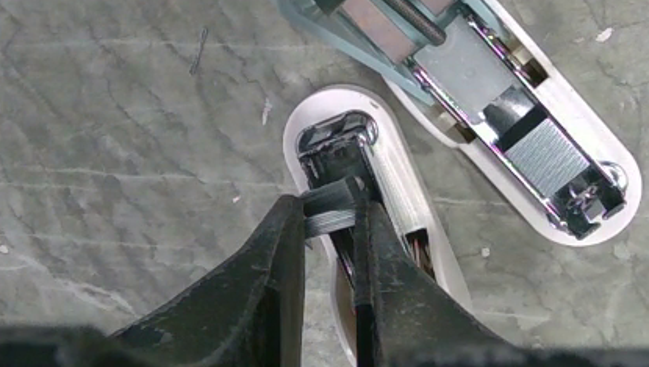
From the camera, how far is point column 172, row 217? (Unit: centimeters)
17.9 cm

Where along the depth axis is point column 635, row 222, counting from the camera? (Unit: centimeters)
15.7 cm

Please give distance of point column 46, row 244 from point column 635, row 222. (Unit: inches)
6.0 in

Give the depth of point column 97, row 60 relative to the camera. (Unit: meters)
0.171 m

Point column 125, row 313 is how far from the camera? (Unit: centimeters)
19.1 cm

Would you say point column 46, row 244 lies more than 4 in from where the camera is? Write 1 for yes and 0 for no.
1

